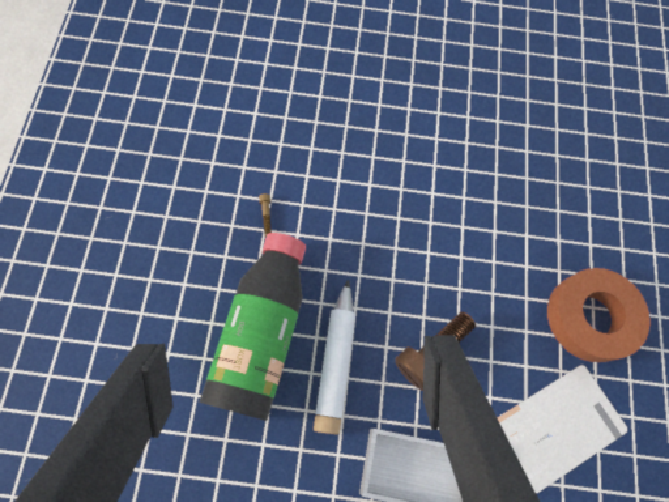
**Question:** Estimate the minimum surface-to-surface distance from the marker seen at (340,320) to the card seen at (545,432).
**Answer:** 10.8 centimetres

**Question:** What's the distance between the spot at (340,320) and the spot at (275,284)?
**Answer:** 5.7 centimetres

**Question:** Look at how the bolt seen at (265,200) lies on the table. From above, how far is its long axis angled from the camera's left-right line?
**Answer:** 83 degrees

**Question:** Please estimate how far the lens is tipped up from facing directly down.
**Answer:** 19 degrees

